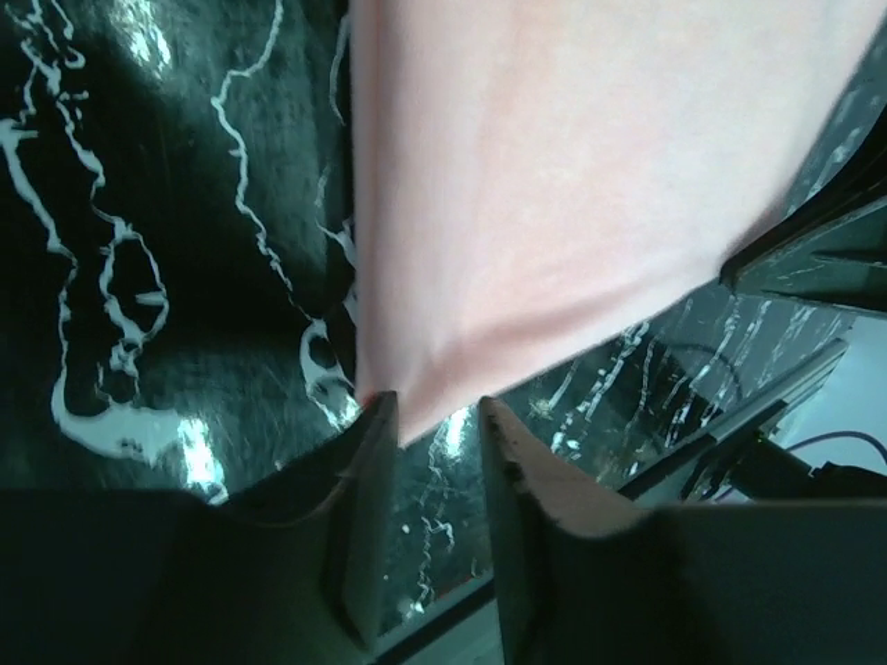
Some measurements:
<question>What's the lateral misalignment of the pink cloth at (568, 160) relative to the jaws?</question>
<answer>Right 3.6 cm</answer>
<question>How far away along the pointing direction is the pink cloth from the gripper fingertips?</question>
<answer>~5.5 cm</answer>
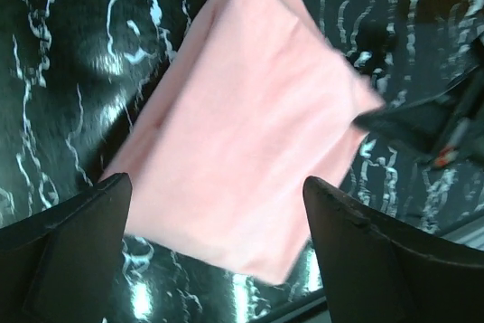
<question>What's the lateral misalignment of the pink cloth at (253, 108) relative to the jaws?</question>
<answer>Right 2.6 cm</answer>
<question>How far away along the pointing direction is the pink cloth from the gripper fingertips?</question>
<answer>~11.9 cm</answer>
